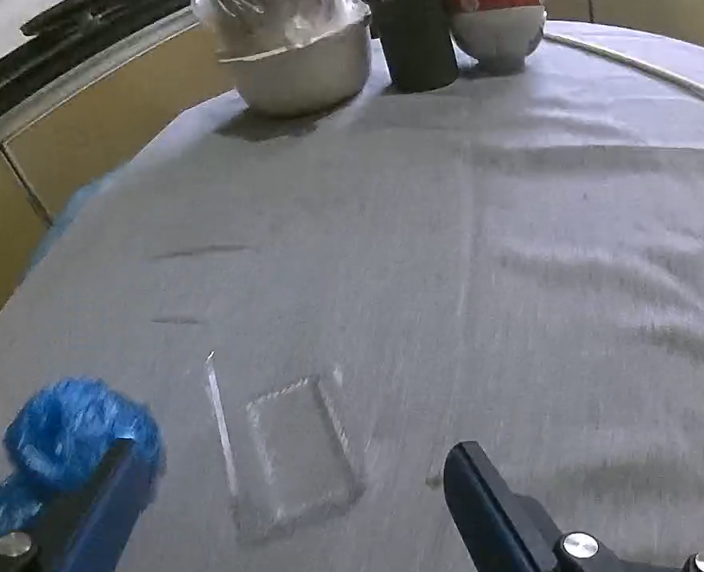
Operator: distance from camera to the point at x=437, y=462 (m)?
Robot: 0.194 m
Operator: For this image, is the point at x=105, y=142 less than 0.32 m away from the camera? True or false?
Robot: False
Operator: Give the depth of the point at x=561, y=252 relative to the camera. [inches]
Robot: 10.4 in
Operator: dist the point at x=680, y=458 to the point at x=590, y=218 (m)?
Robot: 0.161 m
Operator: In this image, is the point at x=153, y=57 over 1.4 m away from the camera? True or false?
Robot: False
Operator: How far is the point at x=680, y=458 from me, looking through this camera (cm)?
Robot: 16.3 cm
